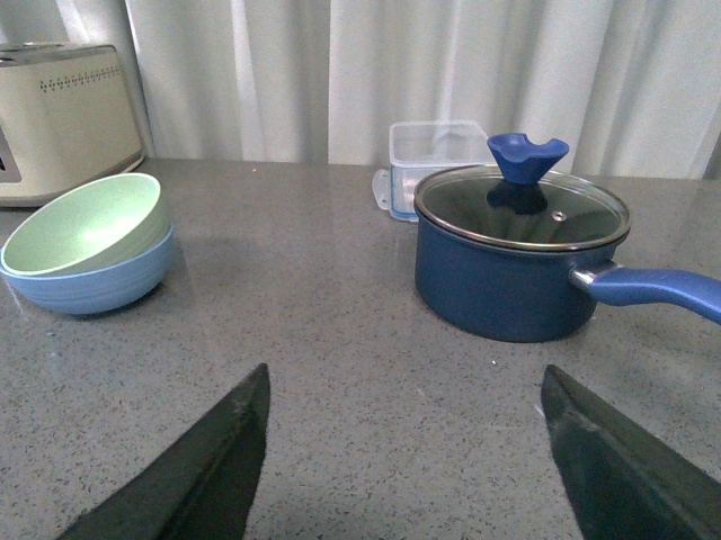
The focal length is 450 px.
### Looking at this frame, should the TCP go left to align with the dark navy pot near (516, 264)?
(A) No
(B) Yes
A

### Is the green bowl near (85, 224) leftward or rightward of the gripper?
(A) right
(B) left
B

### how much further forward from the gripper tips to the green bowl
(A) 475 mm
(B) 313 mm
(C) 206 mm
B

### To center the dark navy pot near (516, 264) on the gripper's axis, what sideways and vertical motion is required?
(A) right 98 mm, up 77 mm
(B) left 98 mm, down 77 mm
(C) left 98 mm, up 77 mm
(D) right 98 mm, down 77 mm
D

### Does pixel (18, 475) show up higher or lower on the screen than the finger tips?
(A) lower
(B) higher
A

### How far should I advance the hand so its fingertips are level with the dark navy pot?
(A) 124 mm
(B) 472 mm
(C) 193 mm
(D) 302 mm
C

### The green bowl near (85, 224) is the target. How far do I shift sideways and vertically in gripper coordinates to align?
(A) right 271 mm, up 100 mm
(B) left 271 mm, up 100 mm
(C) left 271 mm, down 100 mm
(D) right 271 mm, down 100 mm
C

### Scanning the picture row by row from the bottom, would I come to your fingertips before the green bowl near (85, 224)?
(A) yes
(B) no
A

